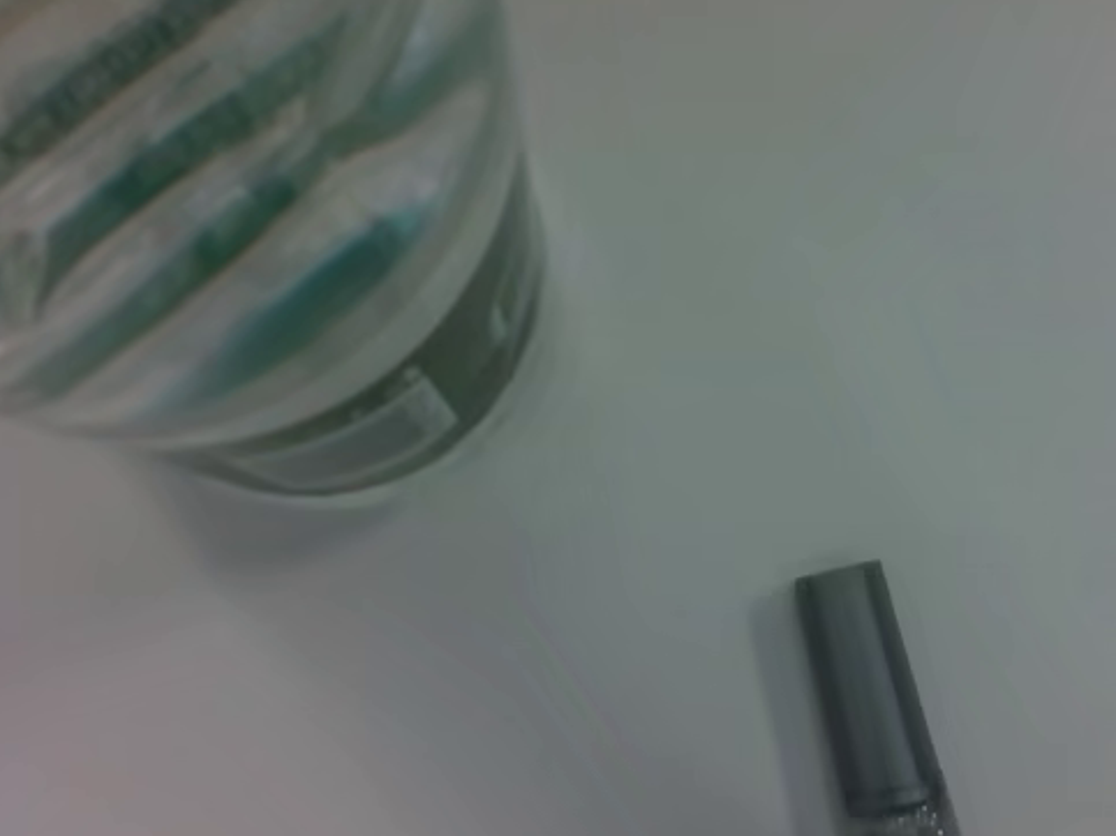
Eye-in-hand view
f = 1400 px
width of the grey cap in scene = 1.3 cm
longest extent of the grey cap = 3.3 cm
camera range to the grey cap = 19.3 cm
